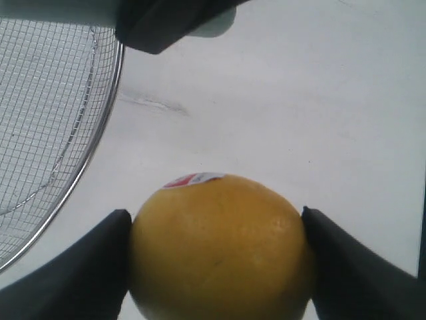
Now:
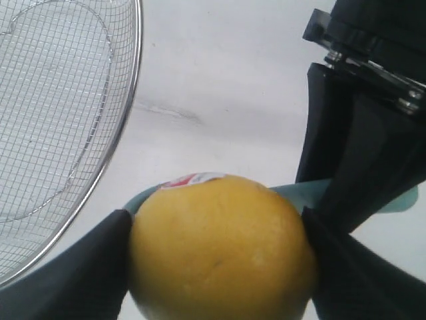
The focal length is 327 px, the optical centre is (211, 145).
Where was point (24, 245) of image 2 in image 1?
[8, 240]
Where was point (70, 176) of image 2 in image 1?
[54, 170]
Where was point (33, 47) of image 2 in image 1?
[14, 38]
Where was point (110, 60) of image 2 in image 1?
[94, 51]
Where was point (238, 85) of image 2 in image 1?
[225, 77]
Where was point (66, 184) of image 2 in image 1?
[51, 178]
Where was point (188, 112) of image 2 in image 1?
[175, 104]
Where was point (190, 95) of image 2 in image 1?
[176, 86]
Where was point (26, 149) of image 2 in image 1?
[8, 142]
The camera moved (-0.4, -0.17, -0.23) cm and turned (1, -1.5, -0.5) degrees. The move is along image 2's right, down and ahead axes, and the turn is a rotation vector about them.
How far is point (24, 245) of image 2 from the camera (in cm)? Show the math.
Same point in image 1: (8, 240)
Lens distortion: small
Without the rotation = (8, 240) rotated by (-1, 1.5, 0.5) degrees = (18, 243)
Shift in x = 18 − 24 = -6 px, too small to triangulate
Depth ≈ 28.2 cm
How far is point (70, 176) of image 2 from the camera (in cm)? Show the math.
Same point in image 1: (54, 170)
Lens distortion: small
Without the rotation = (54, 170) rotated by (-1, 1.5, 0.5) degrees = (64, 174)
Shift in x = 64 − 70 = -6 px, too small to triangulate
Depth ≈ 28.6 cm
